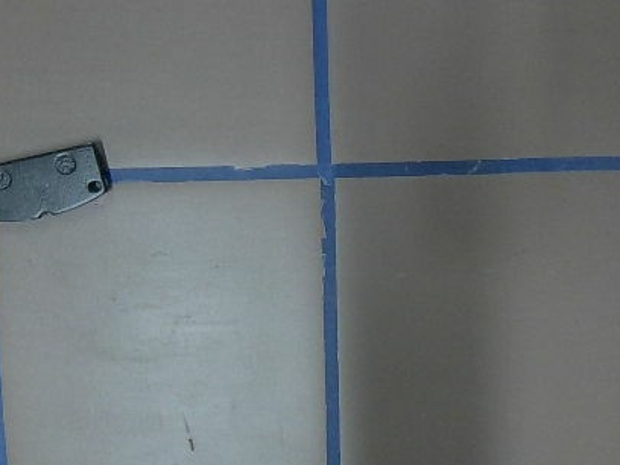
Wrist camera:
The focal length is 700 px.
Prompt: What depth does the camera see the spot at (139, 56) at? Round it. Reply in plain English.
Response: The camera sees the spot at (139, 56) at a depth of 49 cm.

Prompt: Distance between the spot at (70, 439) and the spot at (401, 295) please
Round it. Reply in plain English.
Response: The distance separating the spot at (70, 439) and the spot at (401, 295) is roughly 26 cm.

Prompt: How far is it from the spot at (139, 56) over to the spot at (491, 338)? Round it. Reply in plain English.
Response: Taking depth into account, the spot at (139, 56) and the spot at (491, 338) are 31 cm apart.

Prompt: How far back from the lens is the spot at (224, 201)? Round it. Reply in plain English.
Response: The spot at (224, 201) sits 49 cm from the camera.

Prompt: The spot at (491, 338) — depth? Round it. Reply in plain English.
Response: The spot at (491, 338) has a depth from the camera of 50 cm.

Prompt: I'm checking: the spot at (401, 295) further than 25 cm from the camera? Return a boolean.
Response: True

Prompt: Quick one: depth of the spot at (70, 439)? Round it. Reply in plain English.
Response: From the lens, the spot at (70, 439) is about 51 cm away.

